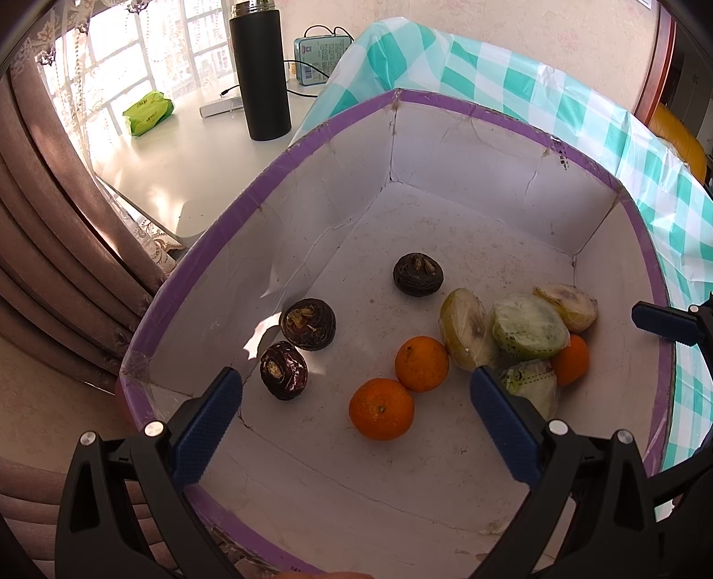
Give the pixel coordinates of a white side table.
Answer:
(169, 163)

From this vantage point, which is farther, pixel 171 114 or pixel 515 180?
pixel 171 114

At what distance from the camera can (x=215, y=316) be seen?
0.140 m

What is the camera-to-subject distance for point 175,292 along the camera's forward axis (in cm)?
10.8

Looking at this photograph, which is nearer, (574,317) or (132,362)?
(132,362)

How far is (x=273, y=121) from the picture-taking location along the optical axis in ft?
1.065

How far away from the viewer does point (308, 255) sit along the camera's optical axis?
0.221 meters

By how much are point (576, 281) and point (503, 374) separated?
16.9 cm

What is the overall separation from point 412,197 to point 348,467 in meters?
0.266

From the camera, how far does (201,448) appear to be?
68 mm

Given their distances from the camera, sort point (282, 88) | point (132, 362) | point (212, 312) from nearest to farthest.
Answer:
point (132, 362)
point (212, 312)
point (282, 88)

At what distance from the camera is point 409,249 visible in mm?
255

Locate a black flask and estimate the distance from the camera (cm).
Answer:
(261,70), 25.6 cm

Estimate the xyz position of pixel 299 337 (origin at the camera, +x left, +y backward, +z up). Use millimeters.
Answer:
(41, -194, -34)

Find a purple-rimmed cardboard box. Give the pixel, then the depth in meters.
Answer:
(476, 111), 0.202 meters

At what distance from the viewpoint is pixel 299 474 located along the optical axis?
15.8 cm

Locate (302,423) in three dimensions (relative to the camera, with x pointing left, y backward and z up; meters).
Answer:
(0.038, -0.178, -0.095)

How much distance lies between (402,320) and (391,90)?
204 millimetres

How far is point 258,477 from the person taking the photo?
0.510ft

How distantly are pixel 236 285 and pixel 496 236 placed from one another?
249mm
